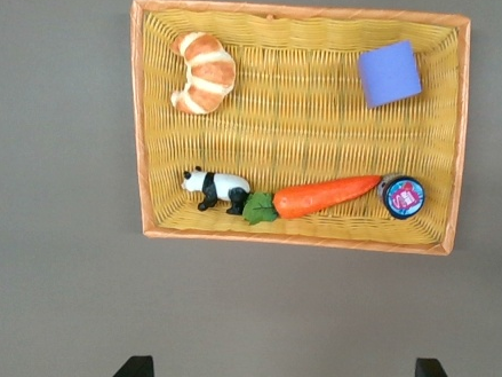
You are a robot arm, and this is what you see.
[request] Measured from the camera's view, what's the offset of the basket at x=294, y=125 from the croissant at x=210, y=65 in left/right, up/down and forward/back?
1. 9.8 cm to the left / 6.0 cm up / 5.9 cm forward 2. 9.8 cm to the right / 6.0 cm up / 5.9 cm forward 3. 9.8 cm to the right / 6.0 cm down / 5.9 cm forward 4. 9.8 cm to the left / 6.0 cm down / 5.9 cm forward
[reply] 3
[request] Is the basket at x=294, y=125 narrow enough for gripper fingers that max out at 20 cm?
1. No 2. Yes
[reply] 1
